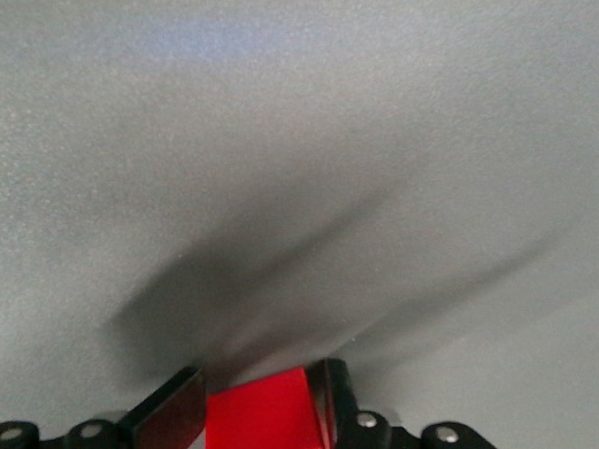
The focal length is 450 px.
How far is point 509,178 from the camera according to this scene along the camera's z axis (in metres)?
0.140

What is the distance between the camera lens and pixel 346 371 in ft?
0.472

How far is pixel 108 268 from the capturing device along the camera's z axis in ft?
0.419

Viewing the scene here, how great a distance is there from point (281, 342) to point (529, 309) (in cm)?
9.0

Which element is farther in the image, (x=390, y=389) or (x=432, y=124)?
(x=390, y=389)

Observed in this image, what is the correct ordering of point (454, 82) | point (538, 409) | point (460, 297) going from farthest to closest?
point (538, 409) → point (460, 297) → point (454, 82)

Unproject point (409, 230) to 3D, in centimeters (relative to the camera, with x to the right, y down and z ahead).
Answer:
(3.4, 0.2, 14.1)

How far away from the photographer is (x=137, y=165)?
0.391 feet

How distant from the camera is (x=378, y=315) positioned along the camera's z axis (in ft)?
0.492

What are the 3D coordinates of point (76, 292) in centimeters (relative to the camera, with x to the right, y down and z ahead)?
(-6.6, 2.0, 12.9)

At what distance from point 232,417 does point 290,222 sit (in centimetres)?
6.6

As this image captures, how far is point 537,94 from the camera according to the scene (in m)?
0.132

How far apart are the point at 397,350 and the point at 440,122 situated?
79 millimetres

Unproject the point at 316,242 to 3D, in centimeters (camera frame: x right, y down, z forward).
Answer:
(0.5, 0.6, 13.7)

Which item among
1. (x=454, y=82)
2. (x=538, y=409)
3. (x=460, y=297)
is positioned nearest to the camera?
(x=454, y=82)

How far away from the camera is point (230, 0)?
109 millimetres

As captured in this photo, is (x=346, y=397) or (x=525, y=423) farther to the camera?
(x=525, y=423)

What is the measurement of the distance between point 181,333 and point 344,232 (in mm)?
61

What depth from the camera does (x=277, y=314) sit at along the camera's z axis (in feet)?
0.470

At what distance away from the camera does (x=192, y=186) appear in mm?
124

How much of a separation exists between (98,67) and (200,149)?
0.105 ft

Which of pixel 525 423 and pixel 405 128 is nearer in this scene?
pixel 405 128

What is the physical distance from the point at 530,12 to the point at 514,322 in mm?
101
